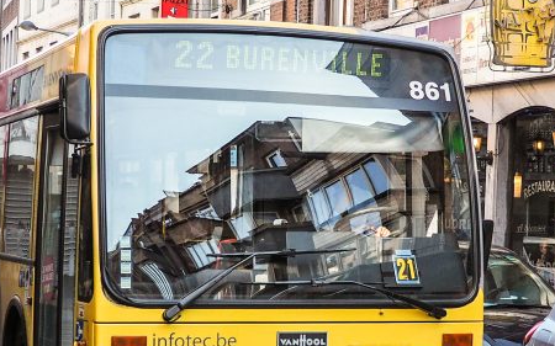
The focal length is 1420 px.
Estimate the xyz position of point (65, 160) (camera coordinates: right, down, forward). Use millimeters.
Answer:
(-1327, -76, 8983)

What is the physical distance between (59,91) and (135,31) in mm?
582

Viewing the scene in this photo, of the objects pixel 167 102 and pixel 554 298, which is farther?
pixel 554 298

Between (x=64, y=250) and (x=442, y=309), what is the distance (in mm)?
2359

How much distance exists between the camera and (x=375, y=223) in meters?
8.55

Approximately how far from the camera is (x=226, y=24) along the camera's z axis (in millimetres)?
8758

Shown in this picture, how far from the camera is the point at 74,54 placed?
8.81 metres

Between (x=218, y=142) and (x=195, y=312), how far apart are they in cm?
102

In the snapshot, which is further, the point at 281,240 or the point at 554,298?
the point at 554,298

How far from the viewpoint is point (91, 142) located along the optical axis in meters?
8.27

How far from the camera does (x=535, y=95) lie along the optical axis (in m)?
19.8

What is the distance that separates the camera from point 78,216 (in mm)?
8406

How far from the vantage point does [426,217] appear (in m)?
8.71

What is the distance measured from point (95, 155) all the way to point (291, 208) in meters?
1.18

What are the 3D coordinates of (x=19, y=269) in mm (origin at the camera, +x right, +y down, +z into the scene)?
(-1876, 701, 10368)

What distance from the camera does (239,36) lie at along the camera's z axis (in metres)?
8.76

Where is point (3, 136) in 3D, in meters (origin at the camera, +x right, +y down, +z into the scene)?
(-2.18, -0.29, 11.41)

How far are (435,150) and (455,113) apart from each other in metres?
0.30

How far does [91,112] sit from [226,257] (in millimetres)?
1155

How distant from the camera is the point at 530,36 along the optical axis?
18.2 metres
